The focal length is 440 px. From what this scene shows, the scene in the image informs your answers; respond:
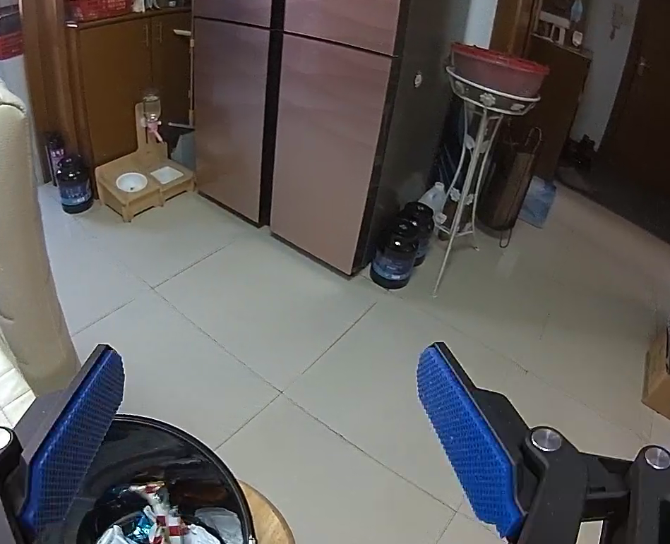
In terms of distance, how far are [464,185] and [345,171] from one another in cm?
47.8

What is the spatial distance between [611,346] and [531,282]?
0.459 metres

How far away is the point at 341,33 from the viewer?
43.04 inches

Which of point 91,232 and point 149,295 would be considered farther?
point 91,232

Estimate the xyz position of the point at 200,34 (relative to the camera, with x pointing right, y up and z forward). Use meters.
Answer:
(-0.470, 0.870, 1.373)

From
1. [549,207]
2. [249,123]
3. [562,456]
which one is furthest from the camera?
[549,207]

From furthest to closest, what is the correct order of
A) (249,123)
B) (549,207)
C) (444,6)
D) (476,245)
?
(549,207) → (476,245) → (249,123) → (444,6)

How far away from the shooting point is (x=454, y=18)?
1.295 m

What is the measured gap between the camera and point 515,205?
1.810 m

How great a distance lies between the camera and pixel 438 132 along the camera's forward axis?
163.9 cm

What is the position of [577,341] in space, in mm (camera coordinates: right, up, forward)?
(952, -281, 1500)

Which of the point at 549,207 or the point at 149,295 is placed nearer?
the point at 149,295

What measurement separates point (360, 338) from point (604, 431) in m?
0.925

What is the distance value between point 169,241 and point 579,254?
1.942 metres

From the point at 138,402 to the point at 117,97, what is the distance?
4.122 feet

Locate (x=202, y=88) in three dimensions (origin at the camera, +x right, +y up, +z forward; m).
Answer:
(-0.494, 0.702, 1.505)

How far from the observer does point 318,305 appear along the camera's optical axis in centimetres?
145.7

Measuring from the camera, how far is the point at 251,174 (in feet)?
5.208

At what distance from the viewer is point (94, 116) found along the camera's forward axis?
4.925 feet

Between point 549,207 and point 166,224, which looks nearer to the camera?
point 166,224

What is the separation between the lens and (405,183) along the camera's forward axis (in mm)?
1571

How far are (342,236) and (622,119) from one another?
286.6cm

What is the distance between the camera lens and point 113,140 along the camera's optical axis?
163.7 cm
